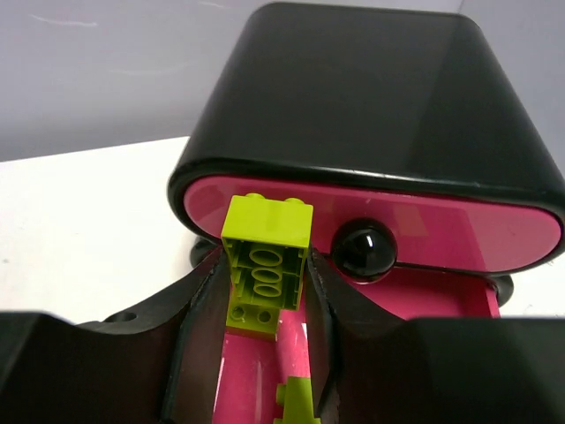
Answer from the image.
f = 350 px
From the look of it, the loose lego located at x=297, y=402 is 16.7 centimetres from the camera.
From the camera's viewpoint, the closer of point x=446, y=303 and the knob located at x=363, y=250 is the knob located at x=363, y=250.
Along the camera's viewing axis, the held lego located at x=265, y=231 is 12.5 centimetres out.
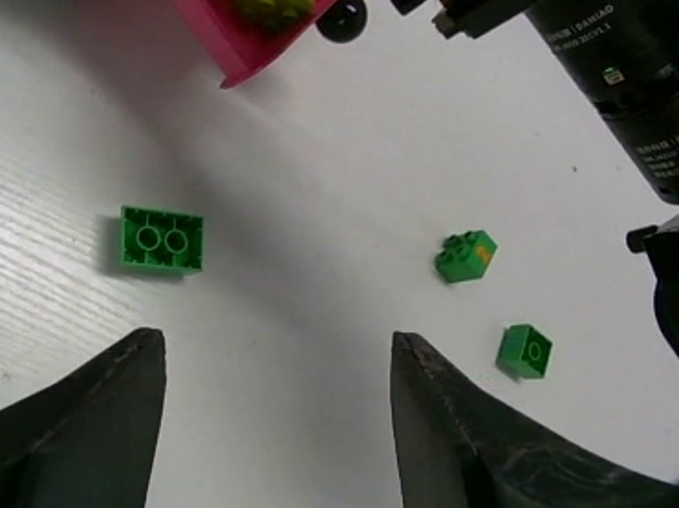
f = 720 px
From the look of it, the dark green lego located at x=161, y=240 is 39.1 centimetres from the camera.
From the camera's viewpoint, the closer of point x=2, y=190 and point x=271, y=285 is point x=2, y=190.
Along the camera's viewing axis, point x=410, y=134 is 54.4 centimetres out.
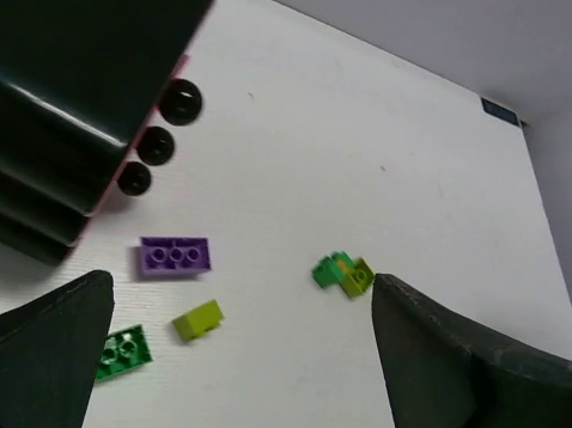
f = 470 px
From the look of it, the knob located at x=156, y=146 is 34.3 centimetres from the camera.
From the camera's viewpoint, the closer of point x=1, y=326 and point x=527, y=197 is point x=1, y=326.
Along the camera's viewing axis, point x=141, y=324 is 39.0 centimetres out.
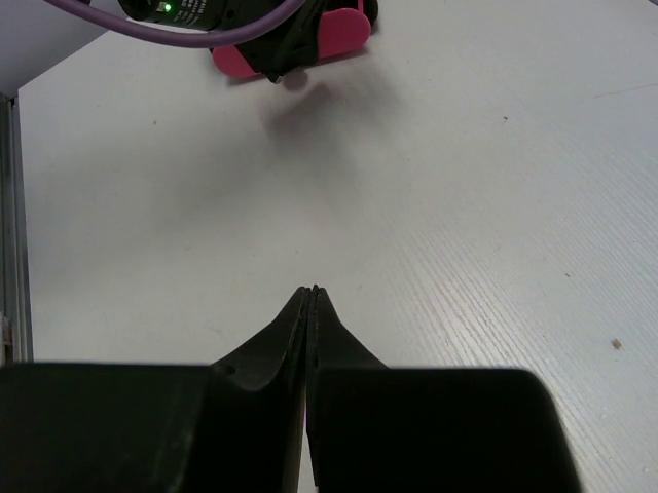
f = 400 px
From the look of it, point x=243, y=19 is 28.1 centimetres from the camera.
From the camera's viewpoint, the closer of the drawers located at x=339, y=31 and point x=301, y=457 is point x=301, y=457.
Along the camera's viewing axis, point x=233, y=242 is 40.0 centimetres out.
